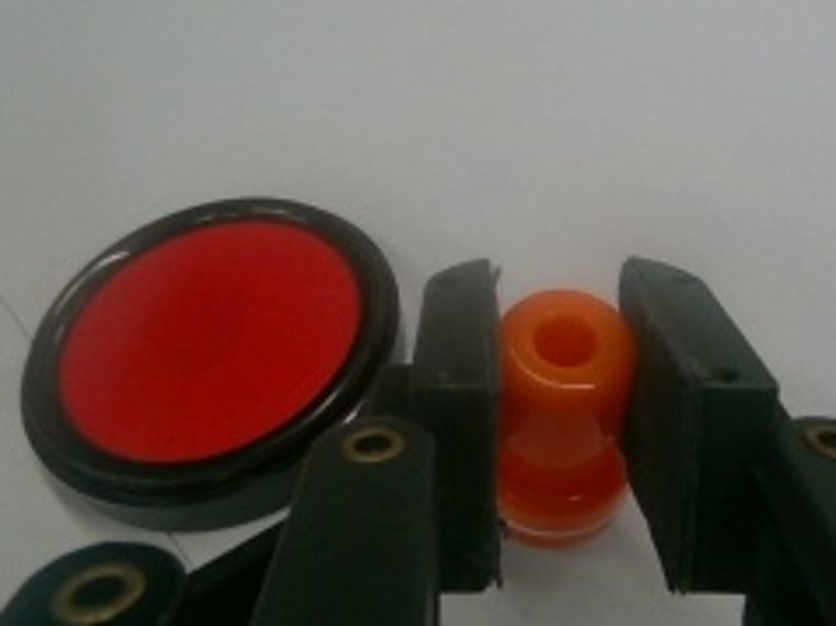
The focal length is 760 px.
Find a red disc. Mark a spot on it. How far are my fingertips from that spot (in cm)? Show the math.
Where the fingertips would meet: at (552, 326), depth ≈ 11.2 cm
Red disc: at (211, 333), depth ≈ 13.9 cm
Ahead = object depth - fingertip depth = 13.9 - 11.2 = 2.7 cm
Right of the fingertips ≈ -6.0 cm
Down from the fingertips ≈ 0.3 cm
Distance = sqrt(ahead^2 + right^2 + down^2) = sqrt(2.7^2 + (-6.0)^2 + 0.3^2) = 6.6 cm
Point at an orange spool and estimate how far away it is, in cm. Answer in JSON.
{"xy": [547, 466], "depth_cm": 9.3}
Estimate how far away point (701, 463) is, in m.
0.072
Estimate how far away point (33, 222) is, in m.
0.183
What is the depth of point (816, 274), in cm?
15.2
